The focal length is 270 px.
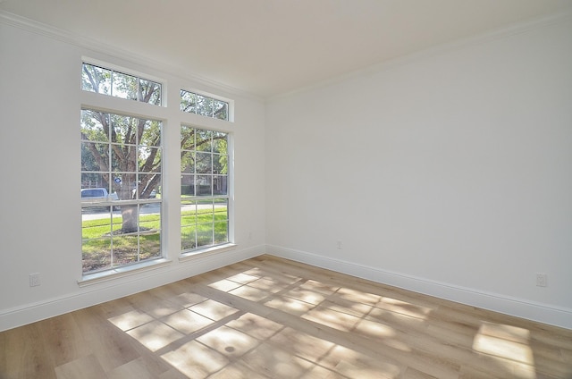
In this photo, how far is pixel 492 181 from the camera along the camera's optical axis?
2.80m

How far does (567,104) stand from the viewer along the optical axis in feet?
8.04

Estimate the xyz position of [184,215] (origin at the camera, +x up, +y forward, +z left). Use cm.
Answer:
(-37, 387, 144)

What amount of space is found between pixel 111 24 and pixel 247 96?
2240 mm

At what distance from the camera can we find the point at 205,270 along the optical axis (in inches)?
158

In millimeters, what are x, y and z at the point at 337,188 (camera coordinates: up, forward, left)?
(20, 3998, -752)

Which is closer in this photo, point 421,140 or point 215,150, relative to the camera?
point 421,140

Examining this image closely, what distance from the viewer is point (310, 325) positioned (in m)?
2.53

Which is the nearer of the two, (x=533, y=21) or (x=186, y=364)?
(x=186, y=364)

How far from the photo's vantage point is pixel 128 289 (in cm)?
320

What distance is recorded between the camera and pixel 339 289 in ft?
11.1

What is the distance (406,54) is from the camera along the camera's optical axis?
3.20m

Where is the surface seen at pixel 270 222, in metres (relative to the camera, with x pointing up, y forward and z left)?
(-0.59, 4.92, 0.28)

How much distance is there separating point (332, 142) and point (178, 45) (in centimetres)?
232

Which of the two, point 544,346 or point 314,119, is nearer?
point 544,346

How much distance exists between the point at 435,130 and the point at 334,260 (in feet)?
7.18

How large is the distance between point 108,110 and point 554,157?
455cm

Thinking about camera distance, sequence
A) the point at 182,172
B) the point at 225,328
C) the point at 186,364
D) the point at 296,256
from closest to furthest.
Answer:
the point at 186,364
the point at 225,328
the point at 182,172
the point at 296,256

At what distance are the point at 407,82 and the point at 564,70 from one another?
136 centimetres

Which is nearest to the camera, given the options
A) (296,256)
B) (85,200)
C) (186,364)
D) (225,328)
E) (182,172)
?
(186,364)

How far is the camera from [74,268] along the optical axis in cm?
282

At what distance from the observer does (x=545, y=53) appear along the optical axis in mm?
2543

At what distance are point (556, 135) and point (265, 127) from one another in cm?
380
